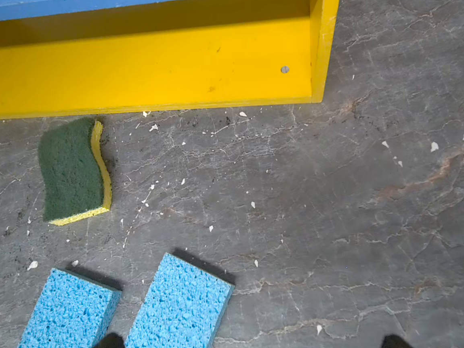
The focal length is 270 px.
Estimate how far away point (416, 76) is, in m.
0.306
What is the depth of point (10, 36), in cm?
39.5
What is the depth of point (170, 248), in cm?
28.9
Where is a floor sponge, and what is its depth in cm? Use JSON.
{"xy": [78, 186], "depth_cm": 29.8}
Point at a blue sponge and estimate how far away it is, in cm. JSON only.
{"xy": [183, 309], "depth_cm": 25.5}
